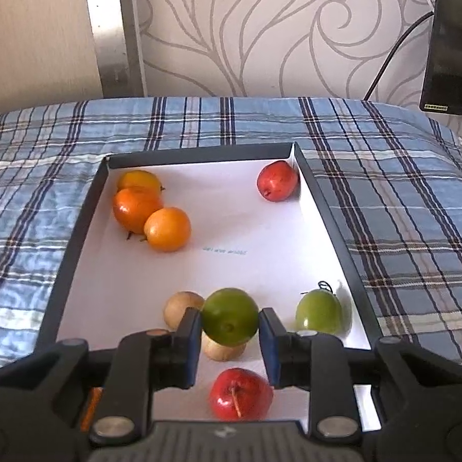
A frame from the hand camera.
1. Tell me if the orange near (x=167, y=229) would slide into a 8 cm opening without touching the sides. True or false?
True.
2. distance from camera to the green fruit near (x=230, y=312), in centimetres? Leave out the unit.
13.5
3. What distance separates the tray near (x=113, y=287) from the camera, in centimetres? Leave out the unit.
25.8
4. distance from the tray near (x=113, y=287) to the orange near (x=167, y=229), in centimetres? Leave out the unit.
5.7
